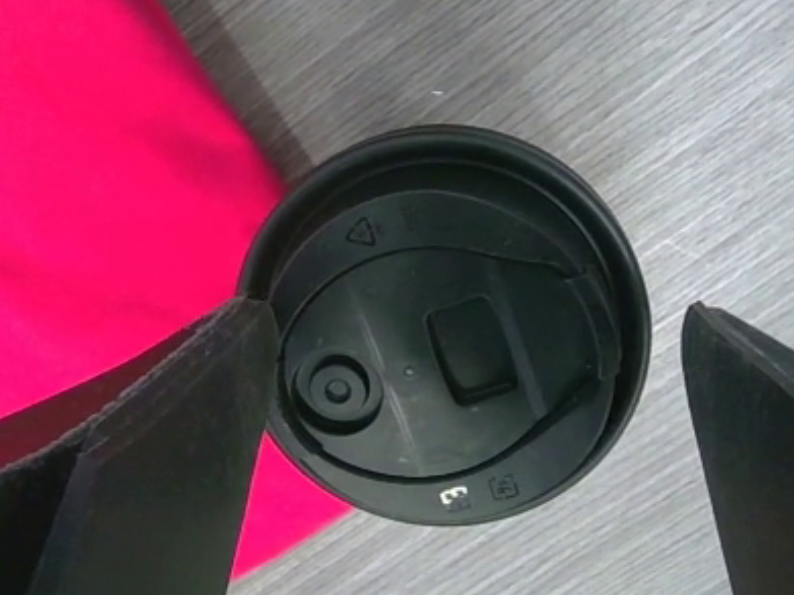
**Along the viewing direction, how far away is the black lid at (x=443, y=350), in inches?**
5.6 in

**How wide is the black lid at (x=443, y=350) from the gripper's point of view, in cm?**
6.7 cm

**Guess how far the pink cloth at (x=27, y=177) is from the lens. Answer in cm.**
23.0 cm

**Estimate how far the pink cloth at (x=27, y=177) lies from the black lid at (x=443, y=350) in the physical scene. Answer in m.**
0.159 m

